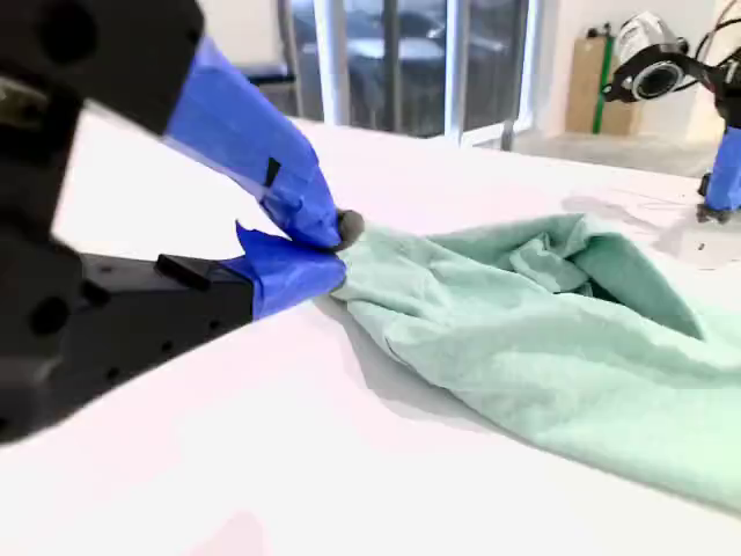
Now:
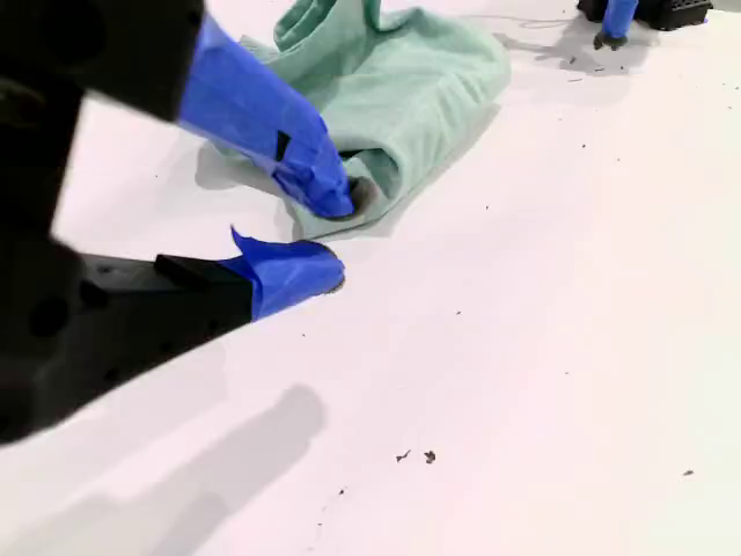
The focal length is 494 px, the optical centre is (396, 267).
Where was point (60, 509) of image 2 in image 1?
out of view
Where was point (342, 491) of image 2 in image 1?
out of view
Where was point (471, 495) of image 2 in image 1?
out of view
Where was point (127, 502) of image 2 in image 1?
out of view
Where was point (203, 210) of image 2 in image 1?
[302, 367]
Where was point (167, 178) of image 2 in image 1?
[276, 329]
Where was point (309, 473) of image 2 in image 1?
out of view
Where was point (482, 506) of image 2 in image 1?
out of view
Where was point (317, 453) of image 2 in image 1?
out of view
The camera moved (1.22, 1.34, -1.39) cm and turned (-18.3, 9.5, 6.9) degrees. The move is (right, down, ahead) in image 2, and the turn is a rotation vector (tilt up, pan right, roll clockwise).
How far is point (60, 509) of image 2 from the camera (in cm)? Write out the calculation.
Same point in image 1: out of view, so can't triangulate
Depth by eye ≈ 12.3 cm
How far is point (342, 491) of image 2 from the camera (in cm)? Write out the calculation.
Same point in image 1: out of view, so can't triangulate
Depth by eye ≈ 12.7 cm
